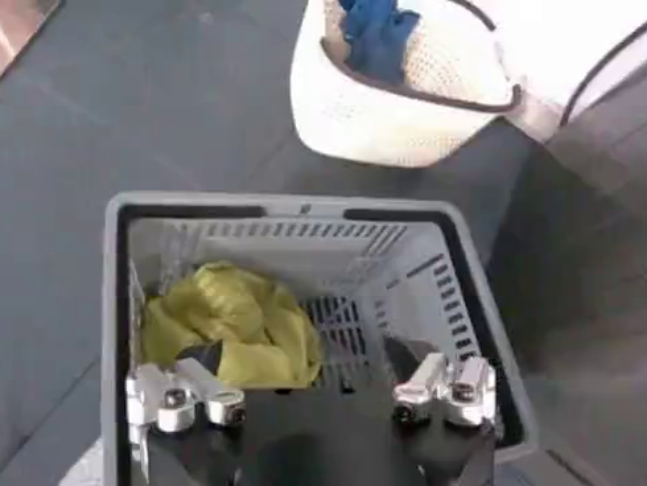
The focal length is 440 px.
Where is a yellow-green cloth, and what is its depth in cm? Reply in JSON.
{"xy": [237, 337], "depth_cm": 54.6}
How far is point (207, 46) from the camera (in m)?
0.921
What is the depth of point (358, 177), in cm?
88.4
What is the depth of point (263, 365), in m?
0.532
